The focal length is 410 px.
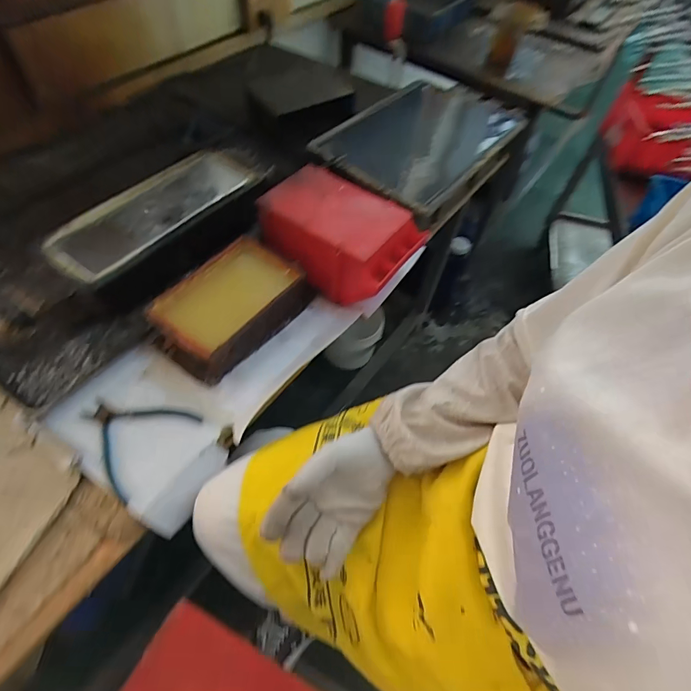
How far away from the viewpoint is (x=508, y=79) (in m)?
1.391

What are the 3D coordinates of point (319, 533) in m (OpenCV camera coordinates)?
(-0.026, 0.193, 0.417)

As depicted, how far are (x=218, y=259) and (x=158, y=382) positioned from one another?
0.197 meters

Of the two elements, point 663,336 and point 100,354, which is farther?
point 100,354

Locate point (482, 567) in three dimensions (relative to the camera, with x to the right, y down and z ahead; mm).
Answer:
(125, 202, 369)

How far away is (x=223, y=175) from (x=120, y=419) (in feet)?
1.489

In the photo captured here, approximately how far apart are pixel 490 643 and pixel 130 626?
39.93 inches

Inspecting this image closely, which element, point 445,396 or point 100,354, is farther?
point 100,354

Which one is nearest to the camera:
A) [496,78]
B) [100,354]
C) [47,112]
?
[100,354]

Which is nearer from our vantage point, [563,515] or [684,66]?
[563,515]

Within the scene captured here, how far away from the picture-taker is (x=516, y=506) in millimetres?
290

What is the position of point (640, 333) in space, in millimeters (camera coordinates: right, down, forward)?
(176, -7, 242)

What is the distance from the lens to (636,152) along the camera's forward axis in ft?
4.493

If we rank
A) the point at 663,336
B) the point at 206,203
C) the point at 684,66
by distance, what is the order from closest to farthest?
1. the point at 663,336
2. the point at 206,203
3. the point at 684,66

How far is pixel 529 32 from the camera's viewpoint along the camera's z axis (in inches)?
54.61

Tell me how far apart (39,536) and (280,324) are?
1.272 feet

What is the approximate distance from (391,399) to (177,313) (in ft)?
1.086

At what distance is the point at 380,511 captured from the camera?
1.424 feet

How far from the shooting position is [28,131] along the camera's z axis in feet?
3.856

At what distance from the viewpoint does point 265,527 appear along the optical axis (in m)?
0.382

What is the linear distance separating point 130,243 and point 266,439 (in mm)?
359

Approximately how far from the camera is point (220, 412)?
20.96 inches

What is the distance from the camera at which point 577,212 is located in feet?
5.928
